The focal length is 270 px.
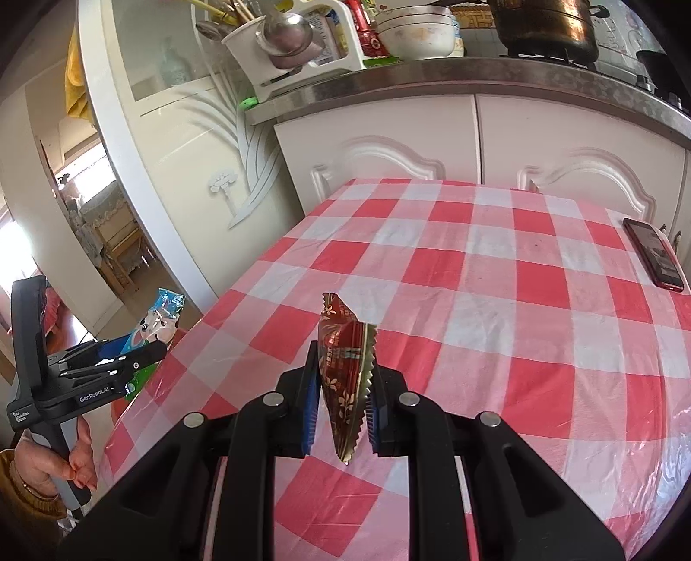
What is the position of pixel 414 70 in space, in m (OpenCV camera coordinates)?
(0.104, -0.301, 0.278)

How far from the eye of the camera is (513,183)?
33.7 cm

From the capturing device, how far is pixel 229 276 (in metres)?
0.589

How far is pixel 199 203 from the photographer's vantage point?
486mm

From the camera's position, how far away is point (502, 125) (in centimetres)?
28.6

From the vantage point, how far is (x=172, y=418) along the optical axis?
0.630 ft

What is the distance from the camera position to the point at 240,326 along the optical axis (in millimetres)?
265

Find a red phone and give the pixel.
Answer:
[654, 256]

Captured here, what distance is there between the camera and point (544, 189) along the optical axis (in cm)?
30.9

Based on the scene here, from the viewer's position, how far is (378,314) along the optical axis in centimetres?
22.9

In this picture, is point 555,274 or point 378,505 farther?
point 555,274

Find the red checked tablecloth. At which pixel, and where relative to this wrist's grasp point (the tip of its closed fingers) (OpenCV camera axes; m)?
(496, 302), offset (0.132, -0.018, 0.071)

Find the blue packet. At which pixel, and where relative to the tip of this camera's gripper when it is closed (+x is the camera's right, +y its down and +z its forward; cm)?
(158, 321), offset (-18.3, 0.4, 8.5)

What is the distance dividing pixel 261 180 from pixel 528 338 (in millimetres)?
620

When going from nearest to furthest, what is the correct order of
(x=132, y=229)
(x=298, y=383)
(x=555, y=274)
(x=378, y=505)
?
(x=298, y=383)
(x=378, y=505)
(x=555, y=274)
(x=132, y=229)

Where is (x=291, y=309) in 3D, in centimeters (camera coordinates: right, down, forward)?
(-5.1, 2.8, 26.4)

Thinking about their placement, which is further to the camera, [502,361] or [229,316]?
[229,316]

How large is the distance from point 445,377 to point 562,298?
0.136 metres

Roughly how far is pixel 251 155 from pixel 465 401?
2.048ft

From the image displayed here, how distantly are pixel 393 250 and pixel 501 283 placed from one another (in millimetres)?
124
